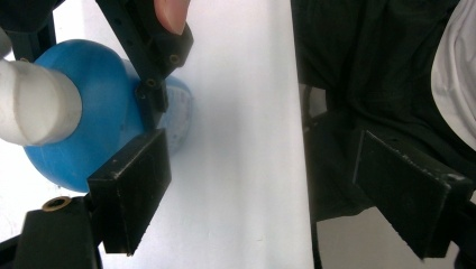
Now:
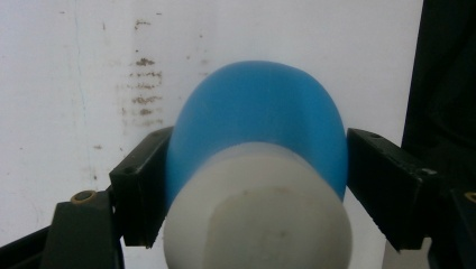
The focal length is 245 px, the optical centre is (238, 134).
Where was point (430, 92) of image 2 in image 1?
[346, 83]
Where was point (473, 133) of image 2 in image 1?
[382, 111]
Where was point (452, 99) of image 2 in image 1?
[363, 85]
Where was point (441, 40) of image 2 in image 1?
[342, 41]
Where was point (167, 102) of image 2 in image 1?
hidden
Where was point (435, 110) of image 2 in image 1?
[353, 97]
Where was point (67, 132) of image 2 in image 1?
hidden
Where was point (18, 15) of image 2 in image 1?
out of view
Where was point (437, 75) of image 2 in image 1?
[347, 68]
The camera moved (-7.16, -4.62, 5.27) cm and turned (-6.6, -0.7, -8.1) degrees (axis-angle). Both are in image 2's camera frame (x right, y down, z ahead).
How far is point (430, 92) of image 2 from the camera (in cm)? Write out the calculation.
Match in image 1: (346, 83)
Lens distortion: small
Corrected for the turn = (346, 83) rotated by (6.6, 0.7, 8.1) degrees = (361, 69)
Shift in x = 361 − 430 = -69 px
Pixels from centre = 361 − 238 = 123 px
Depth = (focal length × move right − pixels from centre × move ahead) / shift = (245 × (-7.16) − 123 × 5.27) / (-69) = (-1754.2 − 648.21) / (-69) = -2402.41 / (-69) = 34.8 cm
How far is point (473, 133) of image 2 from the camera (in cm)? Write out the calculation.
Match in image 1: (382, 111)
Lens distortion: small
Corrected for the turn = (382, 111) rotated by (6.6, 0.7, 8.1) degrees = (392, 103)
Shift in x = 392 − 473 = -81 px
Pixels from centre = 392 − 238 = 154 px
Depth = (focal length × move right − pixels from centre × move ahead) / shift = (245 × (-7.16) − 154 × 5.27) / (-81) = (-1754.2 − 811.58) / (-81) = -2565.78 / (-81) = 31.7 cm
